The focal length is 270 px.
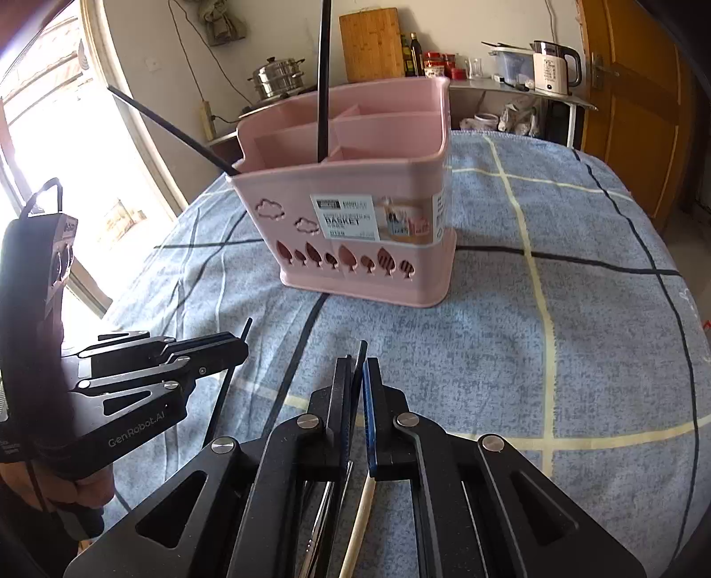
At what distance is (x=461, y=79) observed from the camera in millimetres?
898

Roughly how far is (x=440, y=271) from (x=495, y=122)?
1.351 m

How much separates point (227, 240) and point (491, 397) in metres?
0.323

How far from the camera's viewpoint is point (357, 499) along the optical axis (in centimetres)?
11.9

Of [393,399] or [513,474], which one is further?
[393,399]

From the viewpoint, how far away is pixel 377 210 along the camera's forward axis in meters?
0.144

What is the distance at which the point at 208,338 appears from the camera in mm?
159

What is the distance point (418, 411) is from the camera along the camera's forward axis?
0.474 feet

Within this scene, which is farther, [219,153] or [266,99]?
[219,153]

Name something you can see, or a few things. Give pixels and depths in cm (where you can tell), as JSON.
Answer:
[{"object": "kettle", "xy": [553, 66]}, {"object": "pink chopstick basket", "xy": [355, 213], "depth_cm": 15.2}, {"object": "wooden door", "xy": [630, 98]}]

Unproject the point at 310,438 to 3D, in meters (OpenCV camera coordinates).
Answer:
(-0.012, 0.040, 0.071)

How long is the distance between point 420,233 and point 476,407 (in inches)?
4.11

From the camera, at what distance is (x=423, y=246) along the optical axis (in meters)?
0.155

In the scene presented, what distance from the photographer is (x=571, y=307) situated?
15.5 cm

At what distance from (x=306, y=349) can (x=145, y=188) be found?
1.499 m

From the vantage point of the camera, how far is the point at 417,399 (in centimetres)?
14.9

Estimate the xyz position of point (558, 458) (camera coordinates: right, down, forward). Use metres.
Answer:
(0.114, 0.089, 0.100)

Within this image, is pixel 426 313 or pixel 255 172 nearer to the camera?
pixel 255 172
